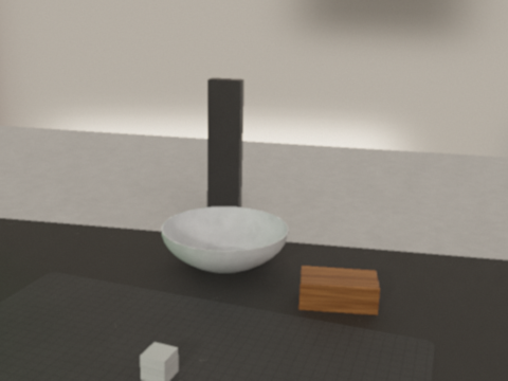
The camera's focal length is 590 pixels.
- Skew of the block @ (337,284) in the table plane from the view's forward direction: 84°
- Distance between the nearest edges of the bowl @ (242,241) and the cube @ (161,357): 15.0 cm
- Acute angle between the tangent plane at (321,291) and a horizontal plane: 90°
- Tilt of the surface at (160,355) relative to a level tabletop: 2°
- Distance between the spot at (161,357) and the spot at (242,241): 28.8 cm
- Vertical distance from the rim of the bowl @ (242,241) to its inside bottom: 4.0 cm
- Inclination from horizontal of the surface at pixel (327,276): 0°
